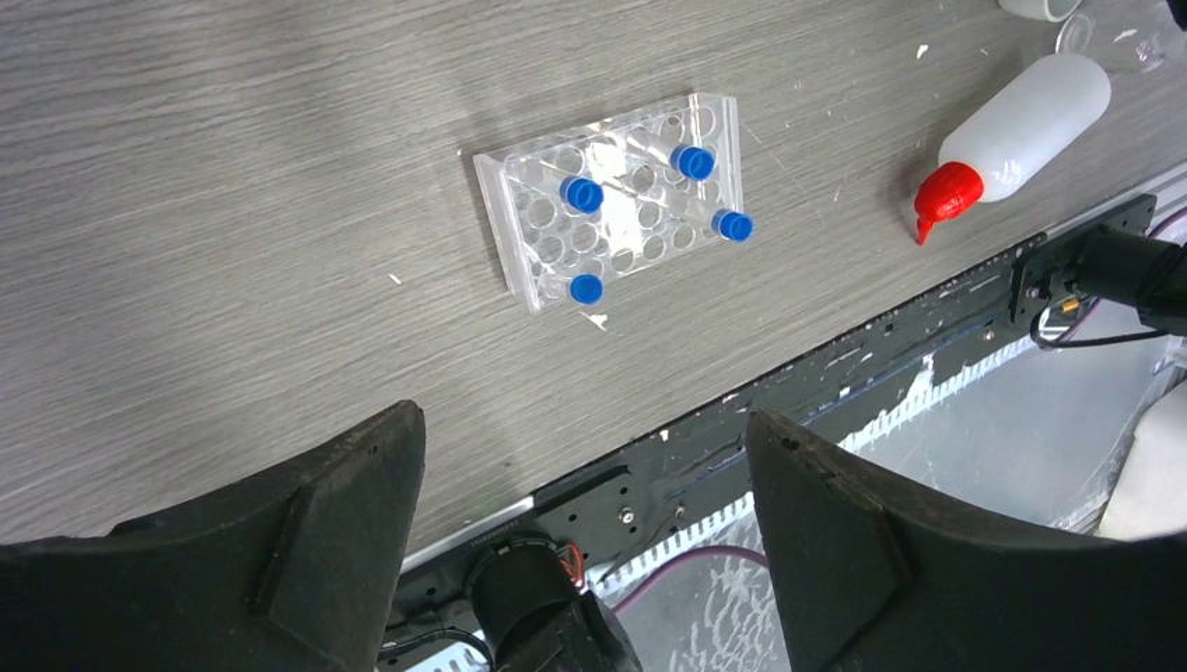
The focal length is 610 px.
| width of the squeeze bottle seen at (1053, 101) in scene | 6 centimeters |
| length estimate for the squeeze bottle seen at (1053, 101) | 15 centimeters |
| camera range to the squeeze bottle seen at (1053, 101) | 40 centimeters |
